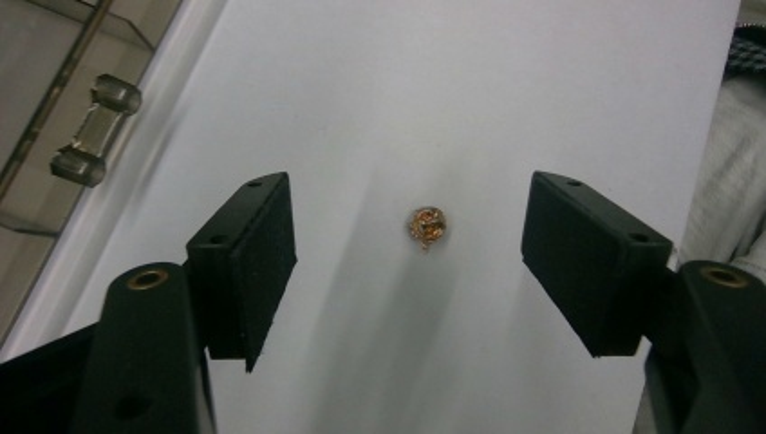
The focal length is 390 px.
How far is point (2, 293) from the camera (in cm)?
11.9
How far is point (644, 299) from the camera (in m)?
0.07
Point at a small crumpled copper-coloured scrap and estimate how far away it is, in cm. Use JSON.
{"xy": [427, 225], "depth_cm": 14.0}
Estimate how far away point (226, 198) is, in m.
0.14
